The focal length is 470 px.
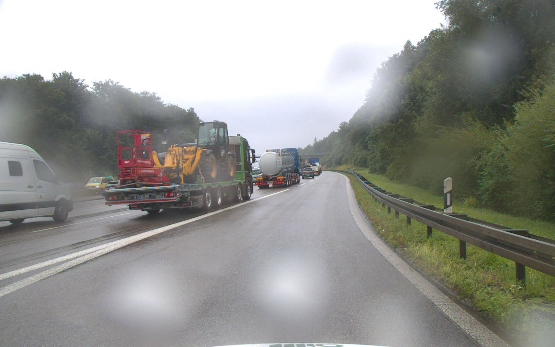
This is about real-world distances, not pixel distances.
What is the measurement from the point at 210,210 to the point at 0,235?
691cm

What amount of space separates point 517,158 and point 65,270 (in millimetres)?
13907

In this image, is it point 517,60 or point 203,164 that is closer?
point 203,164

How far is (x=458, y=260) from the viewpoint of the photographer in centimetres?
705

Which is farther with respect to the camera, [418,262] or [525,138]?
[525,138]

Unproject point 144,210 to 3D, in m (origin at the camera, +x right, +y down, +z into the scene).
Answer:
(-4.36, 1.22, 14.76)

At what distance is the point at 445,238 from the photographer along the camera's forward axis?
9.47 metres

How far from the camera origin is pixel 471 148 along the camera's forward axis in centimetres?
2117

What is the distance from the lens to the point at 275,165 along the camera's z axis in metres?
39.4

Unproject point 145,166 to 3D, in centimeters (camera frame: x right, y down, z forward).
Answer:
(-451, -12, 1537)

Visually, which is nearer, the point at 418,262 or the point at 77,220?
the point at 418,262

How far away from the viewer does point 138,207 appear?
1654 cm

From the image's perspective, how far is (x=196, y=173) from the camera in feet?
66.6

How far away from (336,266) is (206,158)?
39.2 feet

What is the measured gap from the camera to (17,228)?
45.8ft

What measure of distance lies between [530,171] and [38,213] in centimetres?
1525

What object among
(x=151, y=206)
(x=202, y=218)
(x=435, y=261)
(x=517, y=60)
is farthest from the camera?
(x=517, y=60)

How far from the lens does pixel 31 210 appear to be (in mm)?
14908

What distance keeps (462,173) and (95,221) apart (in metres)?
17.6

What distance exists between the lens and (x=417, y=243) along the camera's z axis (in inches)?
346

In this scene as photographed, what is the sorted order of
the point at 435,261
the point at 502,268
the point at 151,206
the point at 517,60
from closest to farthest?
1. the point at 502,268
2. the point at 435,261
3. the point at 151,206
4. the point at 517,60

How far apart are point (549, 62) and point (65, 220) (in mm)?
26503

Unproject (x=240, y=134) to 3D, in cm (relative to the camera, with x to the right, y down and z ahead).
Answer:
(-212, -173, 2361)
